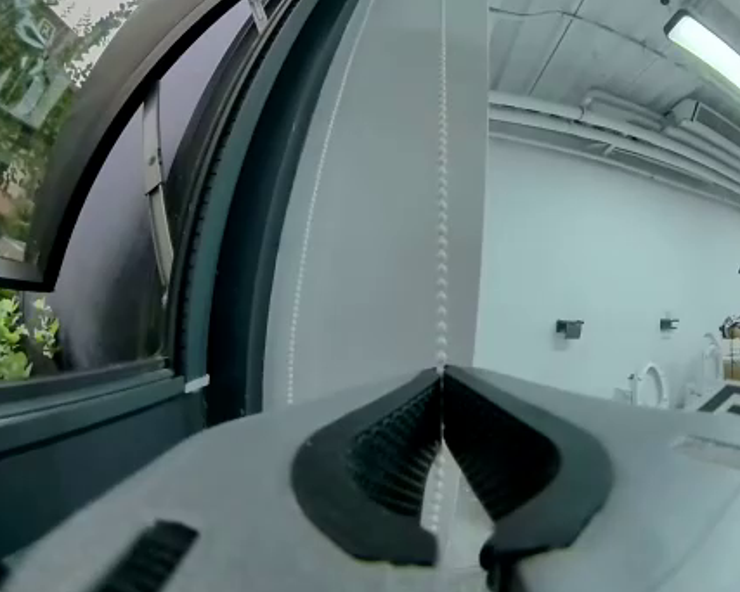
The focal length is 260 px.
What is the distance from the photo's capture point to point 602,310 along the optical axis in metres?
1.493

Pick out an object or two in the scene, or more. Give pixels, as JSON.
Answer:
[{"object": "ceiling strip light", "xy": [720, 61]}]

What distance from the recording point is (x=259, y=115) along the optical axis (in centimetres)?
24.5

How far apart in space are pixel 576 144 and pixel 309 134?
227.8 cm

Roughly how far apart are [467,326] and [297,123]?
0.974 feet

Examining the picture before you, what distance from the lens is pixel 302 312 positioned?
0.963ft

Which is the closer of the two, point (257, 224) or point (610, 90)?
point (257, 224)

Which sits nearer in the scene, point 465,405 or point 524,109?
point 465,405

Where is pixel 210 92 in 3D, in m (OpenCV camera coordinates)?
(-0.232, -0.257, 0.274)

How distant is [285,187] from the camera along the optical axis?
27.9 centimetres

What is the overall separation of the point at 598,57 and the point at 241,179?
2.143 metres

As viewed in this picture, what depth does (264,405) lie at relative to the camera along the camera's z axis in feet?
0.982

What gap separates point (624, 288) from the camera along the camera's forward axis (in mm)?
1453

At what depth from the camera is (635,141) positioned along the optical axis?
1.118m

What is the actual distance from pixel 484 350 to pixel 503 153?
1.491m

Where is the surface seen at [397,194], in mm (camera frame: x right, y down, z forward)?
(28, -112, 275)

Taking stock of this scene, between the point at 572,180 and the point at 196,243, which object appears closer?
the point at 196,243

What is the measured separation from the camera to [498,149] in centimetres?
162.0
